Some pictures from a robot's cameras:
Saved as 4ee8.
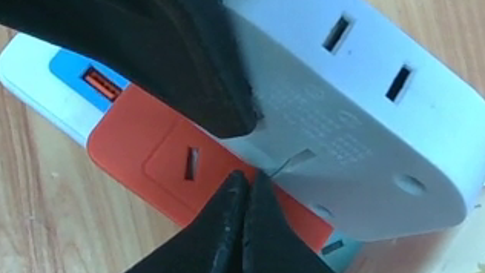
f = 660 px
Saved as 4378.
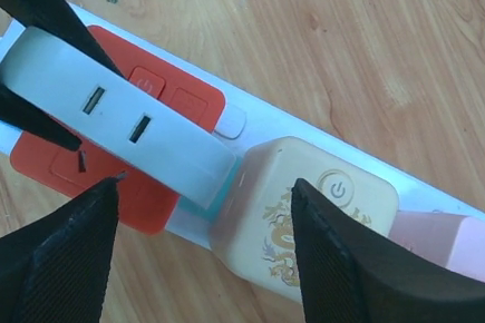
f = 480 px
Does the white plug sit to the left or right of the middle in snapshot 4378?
Left.
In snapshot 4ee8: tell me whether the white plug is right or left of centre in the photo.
Right.
